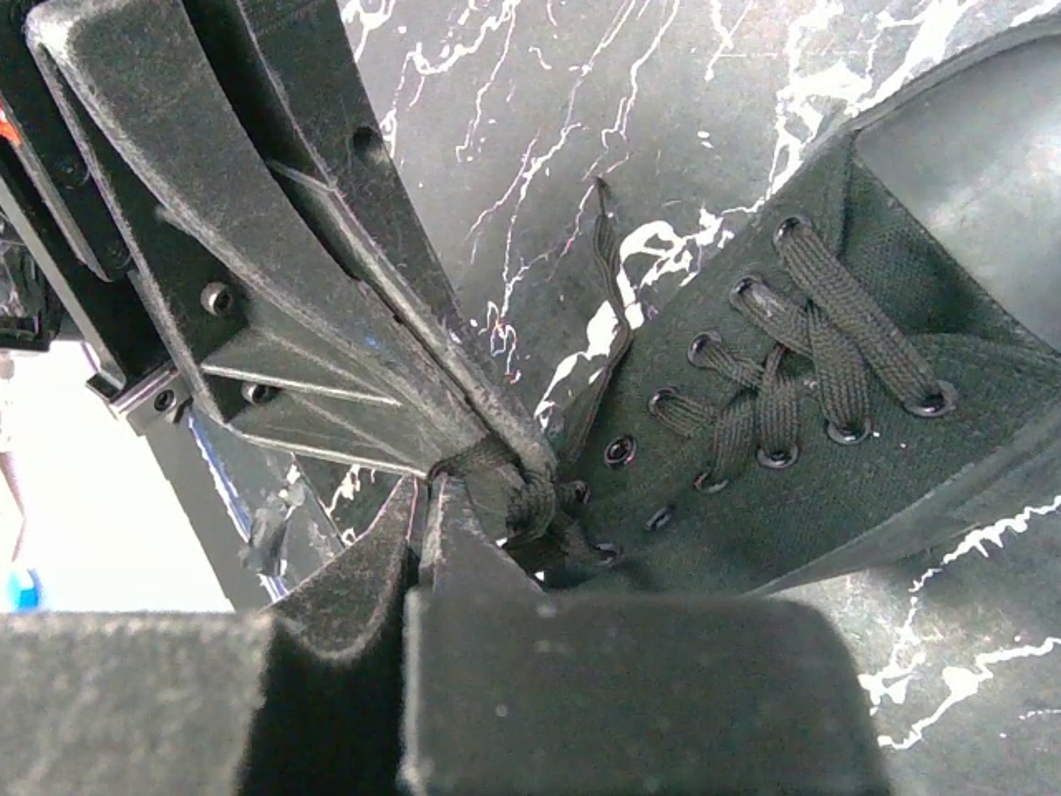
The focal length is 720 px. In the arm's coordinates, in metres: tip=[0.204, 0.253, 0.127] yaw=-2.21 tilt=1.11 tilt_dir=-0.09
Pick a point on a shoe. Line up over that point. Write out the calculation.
Shoe: at (892, 365)
Spot straight below the gripper: (690, 459)
Offset right in the image ≈ 0.070 m
Offset up in the image ≈ 0.026 m
Image right, in the arm's axes = (cos(yaw), sin(yaw)) = (cos(-2.21), sin(-2.21)) = (-0.597, -0.803)
Image up, in the arm's axes = (-sin(yaw), cos(yaw)) = (0.803, -0.597)
Move = offset right * image right + offset up * image up = 0.070 * (-0.597, -0.803) + 0.026 * (0.803, -0.597) = (-0.021, -0.072) m
Target = tip + move = (0.204, 0.253) + (-0.021, -0.072) = (0.183, 0.181) m
Length of the move = sqrt((-0.021)^2 + (-0.072)^2) = 0.075 m
Lined up before the move (within 0.02 m)? 0.075 >= 0.02, so no
